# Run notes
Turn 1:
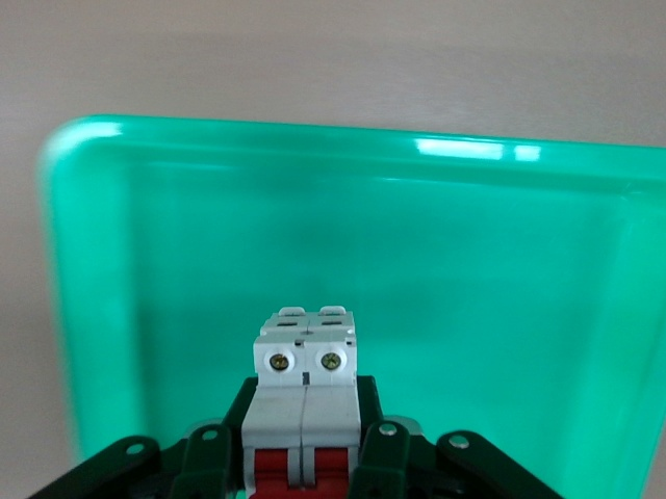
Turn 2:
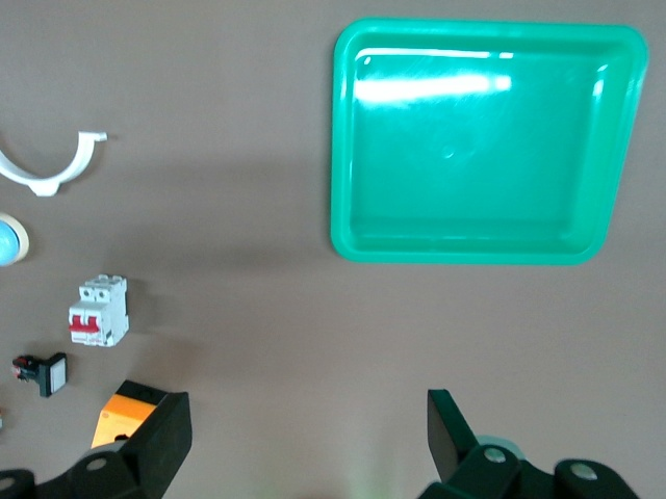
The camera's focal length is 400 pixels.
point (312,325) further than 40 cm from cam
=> Yes
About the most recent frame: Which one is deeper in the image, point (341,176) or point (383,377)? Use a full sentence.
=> Between point (383,377) and point (341,176), the greater distance from the camera belongs to point (383,377).
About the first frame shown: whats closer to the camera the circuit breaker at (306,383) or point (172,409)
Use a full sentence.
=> From the camera's viewpoint, the closer of the circuit breaker at (306,383) and point (172,409) is the circuit breaker at (306,383).
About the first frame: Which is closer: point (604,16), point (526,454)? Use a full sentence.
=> Between point (604,16) and point (526,454), the one more in the foreground is point (604,16).
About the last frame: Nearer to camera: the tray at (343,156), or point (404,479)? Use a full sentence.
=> Looking at the tray at (343,156) and point (404,479), what sits nearer the lens is the tray at (343,156).
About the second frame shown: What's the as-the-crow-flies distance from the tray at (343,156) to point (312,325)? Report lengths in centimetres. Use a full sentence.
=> The Euclidean distance from the tray at (343,156) to point (312,325) measures 22.7 cm.
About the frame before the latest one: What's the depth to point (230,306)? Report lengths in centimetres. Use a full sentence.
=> Along the camera's viewing axis, point (230,306) is 24.7 cm out.
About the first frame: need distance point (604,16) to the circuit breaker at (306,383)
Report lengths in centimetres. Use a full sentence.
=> A string stretched from point (604,16) to the circuit breaker at (306,383) would measure 21.9 cm.
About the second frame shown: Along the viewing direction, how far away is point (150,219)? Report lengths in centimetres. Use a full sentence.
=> Along the camera's viewing axis, point (150,219) is 49.2 cm out.
